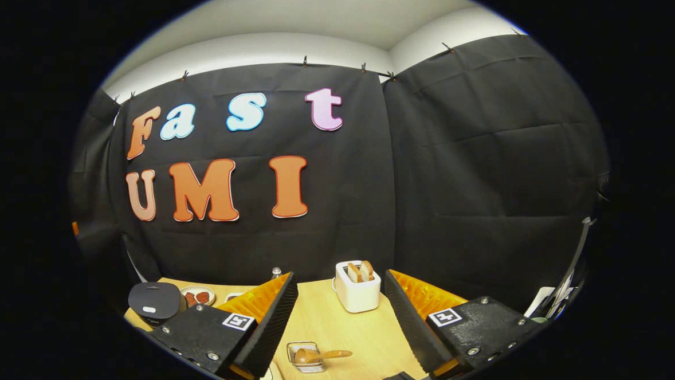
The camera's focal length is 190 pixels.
1. For the spot at x=402, y=242 and the spot at x=456, y=267, whose distance to the camera is larger? Tell me briefly.
Farther: the spot at x=402, y=242
2. Hey, which is nearer the camera, the spot at x=314, y=62 or the spot at x=210, y=256? Tell me briefly.
The spot at x=210, y=256 is the nearer one.
3. What's the distance from my viewpoint to the spot at x=254, y=129, in cm? No need to be exact. Tell me briefly.
The camera is 76 centimeters from the spot at x=254, y=129.
4. Quick one: how much further out is the spot at x=314, y=89 than the spot at x=384, y=328, in cm? No need to be exact. Tell me briefly.
About 44 centimeters.
5. what's the real distance the spot at x=314, y=89 to the spot at x=384, y=328
Measure in cm. No need to be exact. Tell me briefly.
About 122 centimeters, straight-line.
